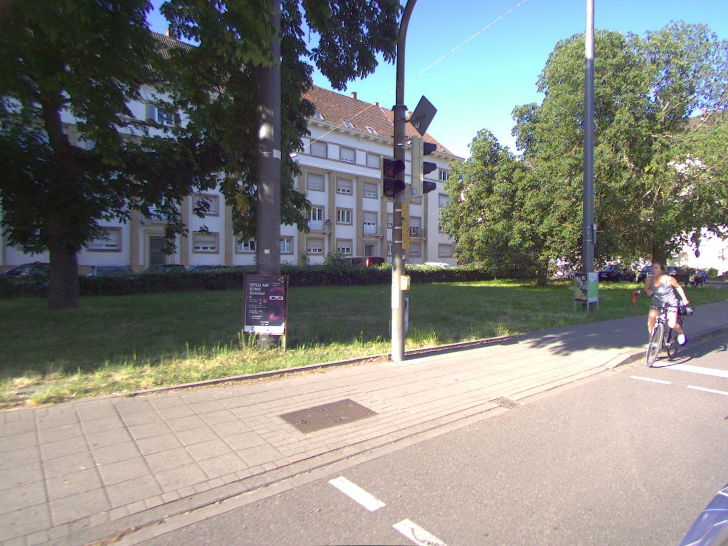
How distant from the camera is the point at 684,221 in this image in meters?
21.5

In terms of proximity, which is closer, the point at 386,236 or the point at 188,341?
the point at 188,341

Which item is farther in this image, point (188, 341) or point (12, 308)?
point (12, 308)

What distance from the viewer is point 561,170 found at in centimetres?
2775

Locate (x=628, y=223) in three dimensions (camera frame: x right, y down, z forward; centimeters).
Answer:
(1650, -296, 2790)

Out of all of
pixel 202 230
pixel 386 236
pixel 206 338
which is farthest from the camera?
pixel 386 236

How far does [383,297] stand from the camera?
55.0ft

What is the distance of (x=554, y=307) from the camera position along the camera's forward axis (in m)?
13.4

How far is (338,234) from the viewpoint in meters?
46.8

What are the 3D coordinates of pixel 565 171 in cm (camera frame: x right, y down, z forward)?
(1071, -518, 2376)

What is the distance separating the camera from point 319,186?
45.4m

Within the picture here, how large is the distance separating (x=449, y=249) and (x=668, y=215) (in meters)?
37.4

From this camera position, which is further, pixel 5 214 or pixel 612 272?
pixel 612 272

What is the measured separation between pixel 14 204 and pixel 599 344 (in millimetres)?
14815

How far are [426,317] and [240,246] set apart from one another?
32.1m

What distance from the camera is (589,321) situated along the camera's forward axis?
10.8 meters

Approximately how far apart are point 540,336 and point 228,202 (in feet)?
21.6

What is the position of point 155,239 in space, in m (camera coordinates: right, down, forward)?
(-16.32, -2.57, 35.58)

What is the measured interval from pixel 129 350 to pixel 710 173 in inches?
890

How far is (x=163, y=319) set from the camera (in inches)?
415

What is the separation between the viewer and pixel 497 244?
25369 mm

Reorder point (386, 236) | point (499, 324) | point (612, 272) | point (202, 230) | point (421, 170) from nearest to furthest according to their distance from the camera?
point (421, 170), point (499, 324), point (202, 230), point (612, 272), point (386, 236)

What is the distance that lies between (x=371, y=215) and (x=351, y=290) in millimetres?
30211
